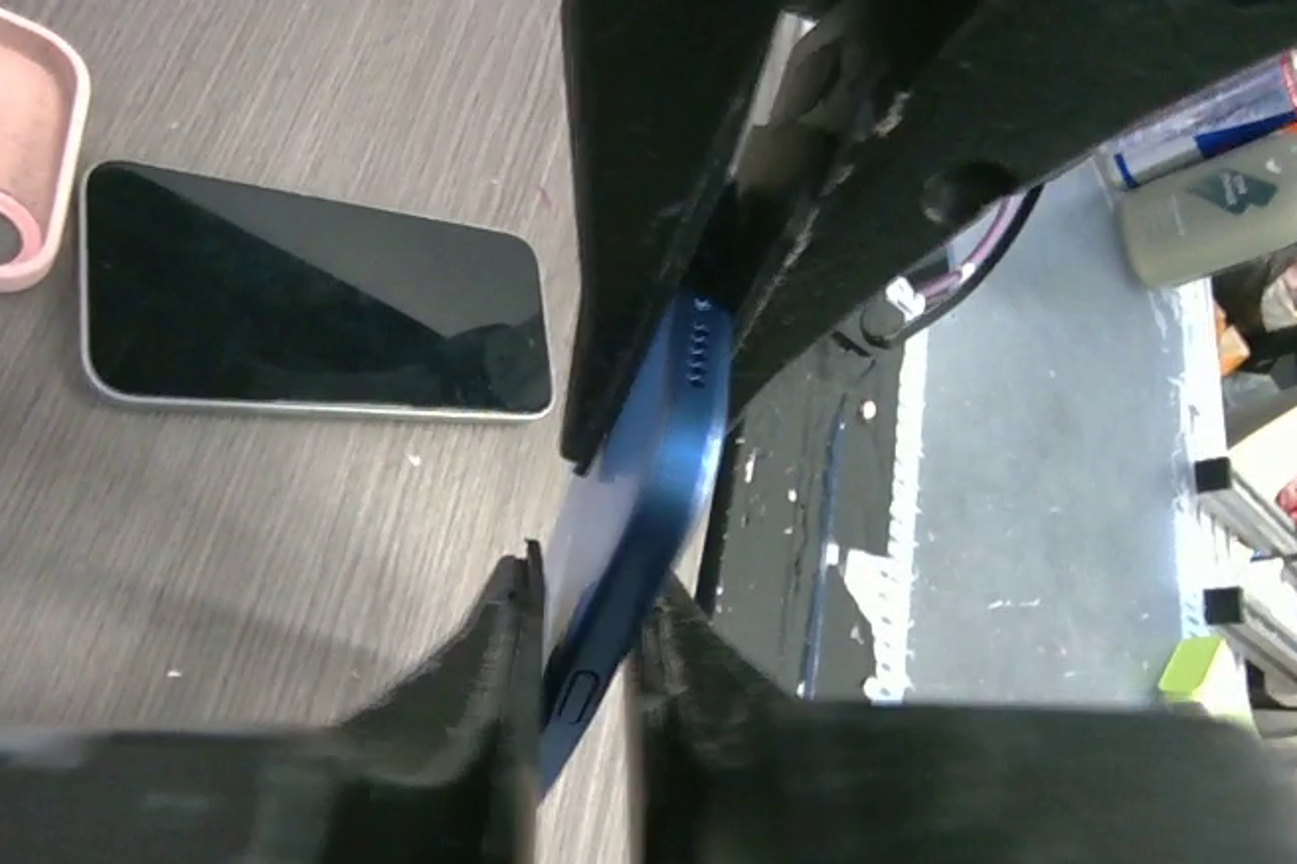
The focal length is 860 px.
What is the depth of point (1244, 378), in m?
2.800
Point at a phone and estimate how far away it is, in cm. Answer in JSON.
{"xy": [277, 301], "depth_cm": 25.5}
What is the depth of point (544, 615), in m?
0.123
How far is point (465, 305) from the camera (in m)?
0.295
